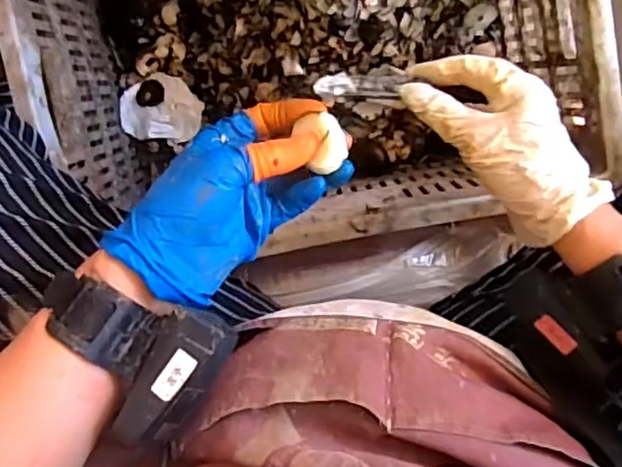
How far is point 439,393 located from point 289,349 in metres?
0.084

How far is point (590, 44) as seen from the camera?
0.478 meters

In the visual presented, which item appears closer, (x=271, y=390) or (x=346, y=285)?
(x=271, y=390)

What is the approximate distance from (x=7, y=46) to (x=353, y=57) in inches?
11.93

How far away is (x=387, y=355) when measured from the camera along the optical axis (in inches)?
14.05

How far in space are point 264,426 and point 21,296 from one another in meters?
0.170

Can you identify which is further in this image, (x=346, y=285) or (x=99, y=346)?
(x=346, y=285)

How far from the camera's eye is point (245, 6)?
1.980 feet

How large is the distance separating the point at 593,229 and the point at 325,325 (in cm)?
16.3

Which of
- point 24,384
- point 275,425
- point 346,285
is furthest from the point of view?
point 346,285

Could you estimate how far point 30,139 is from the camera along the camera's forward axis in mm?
458

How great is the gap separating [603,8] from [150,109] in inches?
18.62

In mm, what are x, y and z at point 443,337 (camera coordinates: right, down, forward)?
(81, 62, 392)

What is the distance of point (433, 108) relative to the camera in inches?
15.04

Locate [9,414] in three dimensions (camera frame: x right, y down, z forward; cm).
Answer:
(-14.3, 8.4, 30.4)

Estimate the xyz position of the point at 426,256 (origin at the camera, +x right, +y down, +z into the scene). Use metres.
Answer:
(0.098, 0.018, 0.539)

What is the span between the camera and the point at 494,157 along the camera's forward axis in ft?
1.204

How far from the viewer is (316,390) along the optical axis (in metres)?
0.331

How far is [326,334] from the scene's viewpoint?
0.369 metres

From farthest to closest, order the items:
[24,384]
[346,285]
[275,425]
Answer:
[346,285], [275,425], [24,384]

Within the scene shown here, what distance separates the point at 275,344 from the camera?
0.365 meters

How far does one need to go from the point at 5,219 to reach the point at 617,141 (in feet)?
1.471

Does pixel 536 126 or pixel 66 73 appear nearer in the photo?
pixel 536 126
